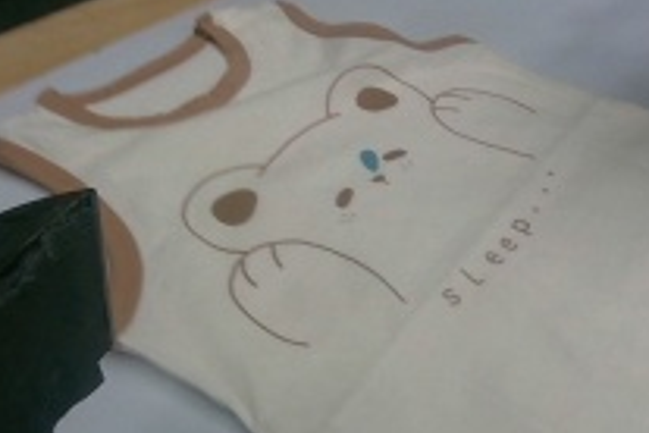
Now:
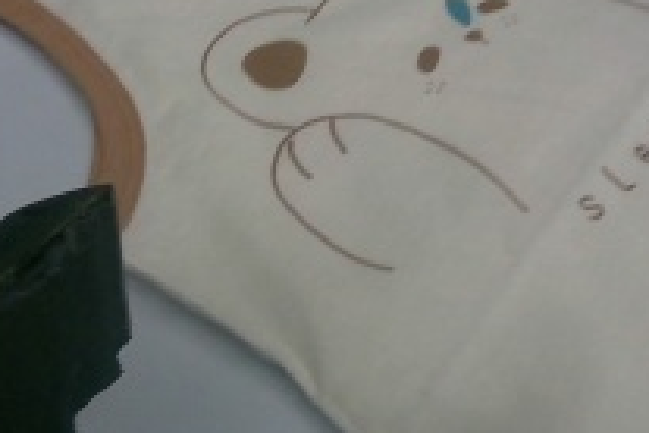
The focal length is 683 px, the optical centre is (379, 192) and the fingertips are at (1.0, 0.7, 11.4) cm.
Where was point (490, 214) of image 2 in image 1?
[379, 305]
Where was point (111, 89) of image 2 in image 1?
[119, 231]
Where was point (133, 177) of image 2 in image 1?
[133, 292]
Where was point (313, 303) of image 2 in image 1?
[253, 369]
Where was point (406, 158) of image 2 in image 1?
[323, 269]
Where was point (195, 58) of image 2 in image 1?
[178, 205]
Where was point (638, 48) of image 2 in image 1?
[498, 180]
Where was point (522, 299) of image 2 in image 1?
[396, 361]
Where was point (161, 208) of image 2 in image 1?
[152, 311]
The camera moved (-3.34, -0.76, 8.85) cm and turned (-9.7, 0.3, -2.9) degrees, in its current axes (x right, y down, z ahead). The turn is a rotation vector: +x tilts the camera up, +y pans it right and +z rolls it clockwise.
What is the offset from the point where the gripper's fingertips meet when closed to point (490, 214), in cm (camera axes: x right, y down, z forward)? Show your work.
Same point in image 1: (379, 305)
Lens distortion: small
Without the rotation = (379, 305) rotated by (9.7, -0.3, 2.9) degrees = (373, 188)
Shift in x = 373 − 490 = -117 px
Pixels from centre = 373 − 379 = -6 px
Depth = (focal length × move right − pixels from centre × move ahead) / shift = (683 × (-3.34) − (-6) × 8.85) / (-117) = (-2281.22 − (-53.1)) / (-117) = -2228.12 / (-117) = 19.0 cm
Right of the camera = (x − centre x) × depth / focal length = (490 − 379) × 19.0 / 683 = 3.1 cm
Down from the camera = (y − centre y) × depth / focal length = (214 − 192) × 19.0 / 683 = 0.6 cm
From the fingertips = (right, down, depth) − fingertips = (3.1, 0.6, 19.0) − (1.0, 0.7, 11.4) = (2.1, -0.1, 7.6) cm
Is that point where the fingertips would close? no
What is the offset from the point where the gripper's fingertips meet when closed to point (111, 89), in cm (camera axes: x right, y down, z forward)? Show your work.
Same point in image 1: (119, 231)
Lens distortion: small
Without the rotation = (119, 231) rotated by (9.7, -0.3, 2.9) degrees = (115, 102)
Shift in y = 102 − 89 = 13 px
Pixels from centre = 102 − 192 = -90 px
Depth = (focal length × move down − pixels from centre × move ahead) / shift = (683 × (-0.76) − (-90) × 8.85) / 13 = (-519.08 − (-796.5)) / 13 = 277.42 / 13 = 21.3 cm
Right of the camera = (x − centre x) × depth / focal length = (111 − 379) × 21.3 / 683 = -8.4 cm
Down from the camera = (y − centre y) × depth / focal length = (89 − 192) × 21.3 / 683 = -3.2 cm
From the fingertips = (right, down, depth) − fingertips = (-8.4, -3.2, 21.3) − (1.0, 0.7, 11.4) = (-9.4, -3.9, 9.9) cm
Is that point where the fingertips would close? no
